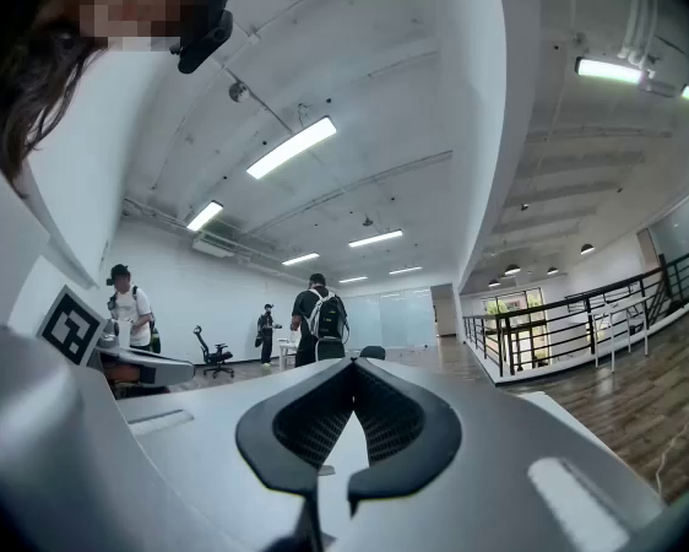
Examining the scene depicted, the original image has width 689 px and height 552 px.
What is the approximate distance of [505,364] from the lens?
6.755 feet

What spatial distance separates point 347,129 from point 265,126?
1032mm

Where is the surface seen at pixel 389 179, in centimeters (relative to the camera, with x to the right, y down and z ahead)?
(74.4, -161.6, 283.0)

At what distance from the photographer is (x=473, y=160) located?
1.54m

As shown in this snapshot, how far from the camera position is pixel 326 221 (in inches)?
161.29

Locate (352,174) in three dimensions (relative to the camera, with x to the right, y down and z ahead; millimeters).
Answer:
(119, -1622, 2733)

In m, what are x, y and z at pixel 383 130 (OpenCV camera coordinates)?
(0.478, -1.848, 1.948)

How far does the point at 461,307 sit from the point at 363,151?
4.75 meters

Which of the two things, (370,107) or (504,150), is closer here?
(504,150)

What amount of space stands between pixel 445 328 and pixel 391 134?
5173 mm

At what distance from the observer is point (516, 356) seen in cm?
196.1

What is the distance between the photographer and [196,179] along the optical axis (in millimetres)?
2467

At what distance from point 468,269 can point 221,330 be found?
6.08 metres

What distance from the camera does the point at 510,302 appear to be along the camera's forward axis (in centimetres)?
411.9

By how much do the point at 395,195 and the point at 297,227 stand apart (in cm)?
237.1

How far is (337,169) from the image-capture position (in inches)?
103.43

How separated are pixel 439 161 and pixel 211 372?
5.91m

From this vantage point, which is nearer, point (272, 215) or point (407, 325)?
point (272, 215)

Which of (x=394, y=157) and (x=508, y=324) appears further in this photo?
(x=394, y=157)

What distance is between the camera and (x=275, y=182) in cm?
281.7

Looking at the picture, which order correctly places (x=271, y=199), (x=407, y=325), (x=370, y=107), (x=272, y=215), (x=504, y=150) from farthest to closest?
1. (x=407, y=325)
2. (x=272, y=215)
3. (x=271, y=199)
4. (x=370, y=107)
5. (x=504, y=150)

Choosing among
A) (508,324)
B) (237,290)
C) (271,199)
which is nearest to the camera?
(508,324)

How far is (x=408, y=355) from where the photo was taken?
461.1 cm
